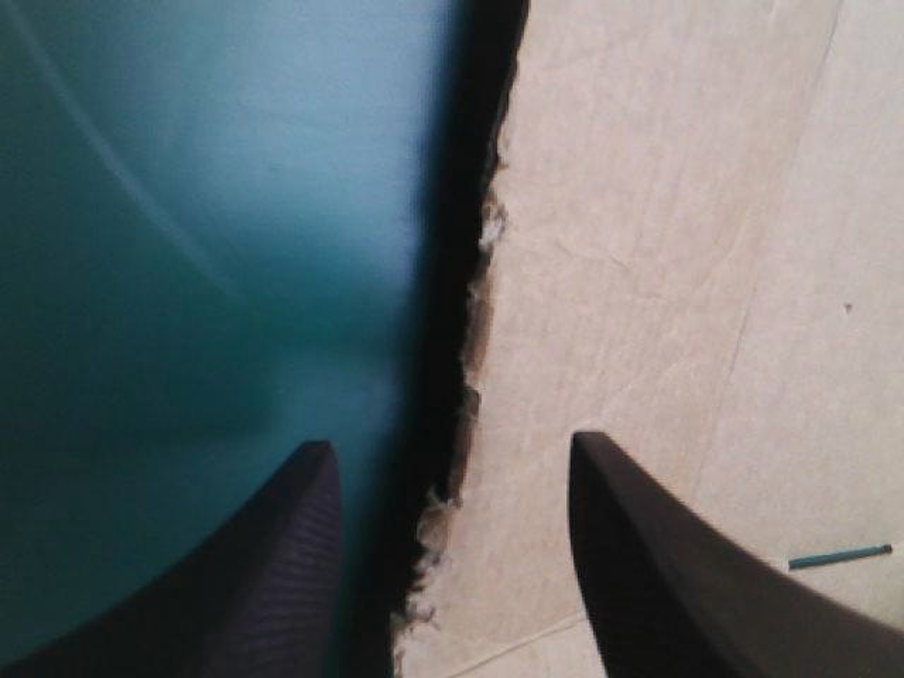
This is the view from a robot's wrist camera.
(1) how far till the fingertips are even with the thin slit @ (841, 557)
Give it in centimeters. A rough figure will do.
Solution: I'd say 11 centimeters.
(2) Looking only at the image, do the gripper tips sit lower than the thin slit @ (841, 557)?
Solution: No.
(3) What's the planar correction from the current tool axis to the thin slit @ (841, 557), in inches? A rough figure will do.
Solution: The gripper should go 6 inches to the right and 4 inches down.
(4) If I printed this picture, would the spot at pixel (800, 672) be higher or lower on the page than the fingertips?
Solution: The spot at pixel (800, 672) is lower in the picture.
